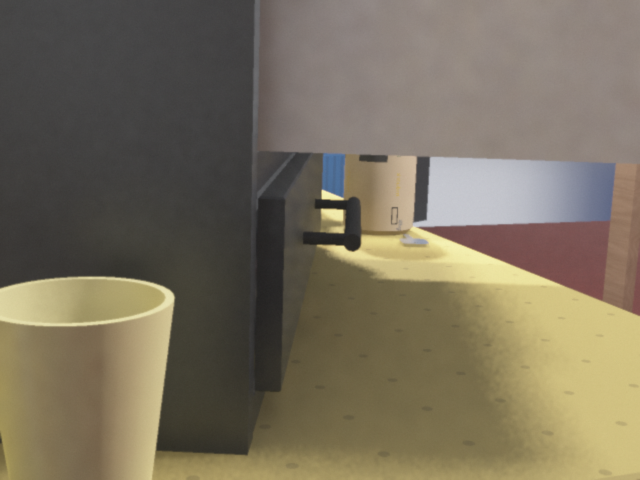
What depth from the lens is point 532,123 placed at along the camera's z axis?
0.358 meters

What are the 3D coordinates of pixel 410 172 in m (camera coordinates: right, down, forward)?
(0.094, -0.070, 0.879)

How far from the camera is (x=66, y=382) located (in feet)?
0.881

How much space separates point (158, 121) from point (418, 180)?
5532mm

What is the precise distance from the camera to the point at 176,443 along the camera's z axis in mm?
362

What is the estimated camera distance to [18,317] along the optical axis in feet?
1.012

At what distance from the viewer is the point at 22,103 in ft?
1.108

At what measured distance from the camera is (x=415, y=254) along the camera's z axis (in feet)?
2.601

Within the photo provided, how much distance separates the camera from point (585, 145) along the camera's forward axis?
0.359 metres

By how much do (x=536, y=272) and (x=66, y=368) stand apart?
14.154 ft

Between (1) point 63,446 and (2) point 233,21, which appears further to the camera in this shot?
(2) point 233,21

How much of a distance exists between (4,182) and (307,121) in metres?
0.128

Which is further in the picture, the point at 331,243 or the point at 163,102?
the point at 331,243

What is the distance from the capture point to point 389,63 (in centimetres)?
35.6

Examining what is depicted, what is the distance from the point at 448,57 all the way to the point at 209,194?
0.379 feet

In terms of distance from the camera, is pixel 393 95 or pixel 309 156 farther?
pixel 309 156

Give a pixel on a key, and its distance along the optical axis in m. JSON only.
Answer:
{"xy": [413, 242], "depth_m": 0.833}

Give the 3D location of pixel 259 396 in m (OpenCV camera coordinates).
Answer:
(-0.029, 0.075, 0.407)
